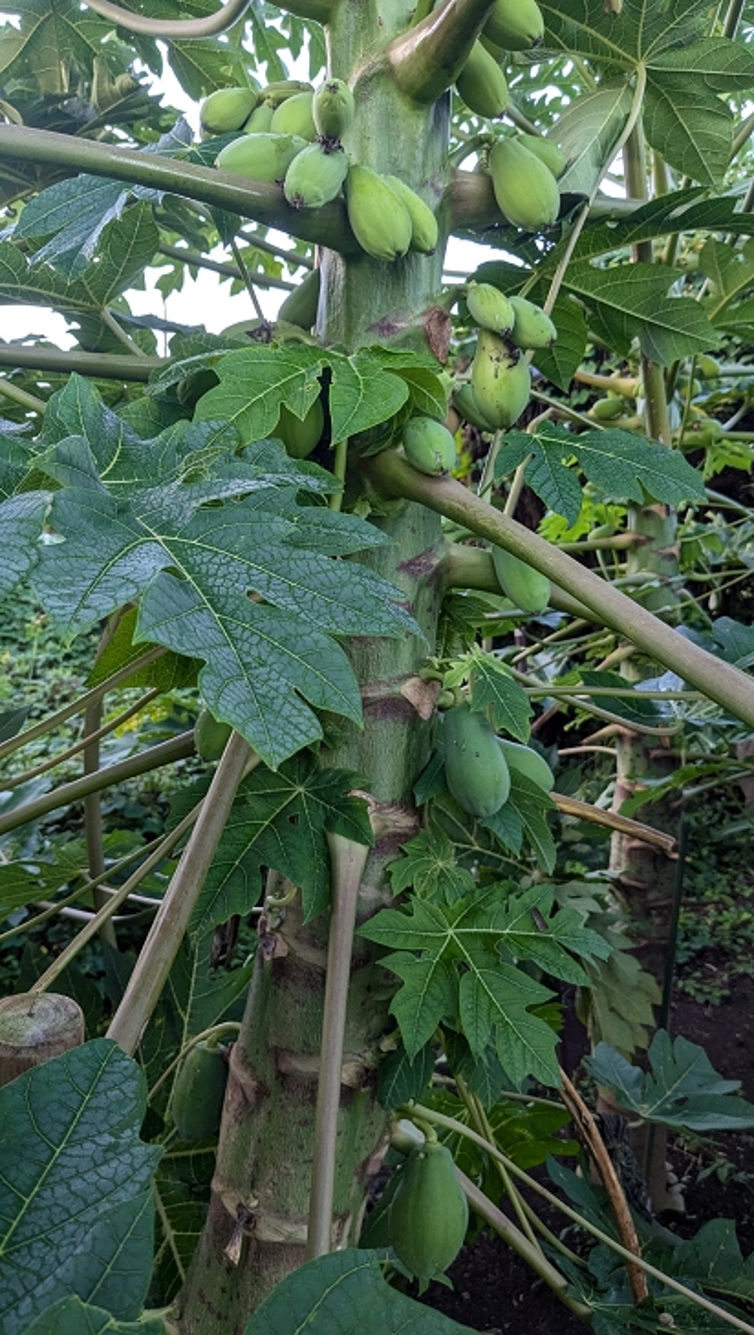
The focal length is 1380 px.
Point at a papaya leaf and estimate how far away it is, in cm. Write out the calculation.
Location: (346, 1302)
Opposite edges: (266, 1299), (473, 1332)
Span in pixels = sqrt((473 - 266)^2 + (1332 - 1299)^2) = 210 px
True span: about 14.5 cm
Distance from the camera = focal length * true span / span in pixels = 1380 * 14.5 / 210 = 95.3 cm
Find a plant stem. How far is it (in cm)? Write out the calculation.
Location: (182, 898)
Opposite edges: (123, 1048), (244, 741)
Span in pixels = sqrt((244 - 123)^2 + (1048 - 741)^2) = 330 px
True span: about 29.4 cm
Distance from the camera = focal length * true span / span in pixels = 1380 * 29.4 / 330 = 122.9 cm
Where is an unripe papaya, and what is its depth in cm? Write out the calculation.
Location: (429, 1213)
Opposite edges: (425, 1284), (430, 1142)
Span in pixels = sqrt((430 - 425)^2 + (1284 - 1142)^2) = 142 px
True span: about 15.5 cm
Distance from the camera = focal length * true span / span in pixels = 1380 * 15.5 / 142 = 150.6 cm
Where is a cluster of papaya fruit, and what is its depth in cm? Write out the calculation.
Location: (317, 161)
Opposite edges: (218, 90), (436, 245)
Span in pixels = sqrt((436 - 218)^2 + (245 - 90)^2) = 267 px
True span: about 26.3 cm
Distance from the camera = focal length * true span / span in pixels = 1380 * 26.3 / 267 = 135.9 cm
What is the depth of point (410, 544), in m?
1.432
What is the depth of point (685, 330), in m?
1.681
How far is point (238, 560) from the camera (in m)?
1.080
